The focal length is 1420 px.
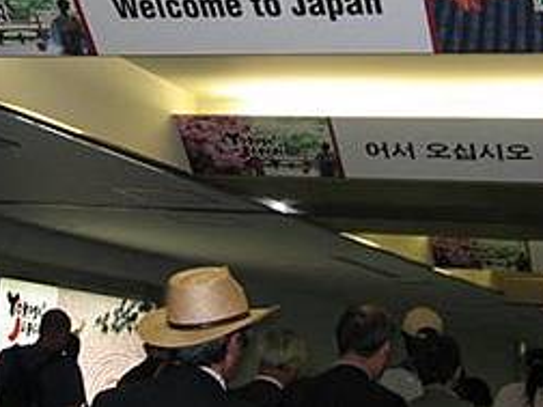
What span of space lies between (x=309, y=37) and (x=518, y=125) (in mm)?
2349

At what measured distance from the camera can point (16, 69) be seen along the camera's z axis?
21.2ft

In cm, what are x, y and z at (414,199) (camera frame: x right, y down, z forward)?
(81, -3, 806)

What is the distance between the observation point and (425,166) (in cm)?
705

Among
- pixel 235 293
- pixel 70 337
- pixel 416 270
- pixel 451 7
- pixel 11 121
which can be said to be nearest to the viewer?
pixel 235 293

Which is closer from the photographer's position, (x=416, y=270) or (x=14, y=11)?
(x=14, y=11)

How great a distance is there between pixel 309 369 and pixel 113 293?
354 centimetres

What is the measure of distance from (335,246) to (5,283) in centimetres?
249

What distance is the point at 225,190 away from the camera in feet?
26.8

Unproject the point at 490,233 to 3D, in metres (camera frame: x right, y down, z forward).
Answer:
(1.48, 0.20, 9.61)

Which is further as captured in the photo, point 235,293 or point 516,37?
point 516,37

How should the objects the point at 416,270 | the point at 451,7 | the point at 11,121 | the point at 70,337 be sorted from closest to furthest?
1. the point at 451,7
2. the point at 11,121
3. the point at 70,337
4. the point at 416,270

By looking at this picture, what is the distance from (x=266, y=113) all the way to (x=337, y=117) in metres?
0.86

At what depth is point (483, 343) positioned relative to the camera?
60.3 feet

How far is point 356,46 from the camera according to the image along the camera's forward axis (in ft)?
15.4

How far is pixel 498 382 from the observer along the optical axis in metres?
18.2

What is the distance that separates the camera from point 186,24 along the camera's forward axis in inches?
190

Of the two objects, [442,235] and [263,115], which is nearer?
[263,115]

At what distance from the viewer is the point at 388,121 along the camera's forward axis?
6984mm

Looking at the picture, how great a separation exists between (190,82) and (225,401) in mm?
4812

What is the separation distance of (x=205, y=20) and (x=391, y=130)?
2.37 metres

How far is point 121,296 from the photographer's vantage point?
11.9 metres

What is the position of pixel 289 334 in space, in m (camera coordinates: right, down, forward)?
(0.07, 0.52, 5.70)
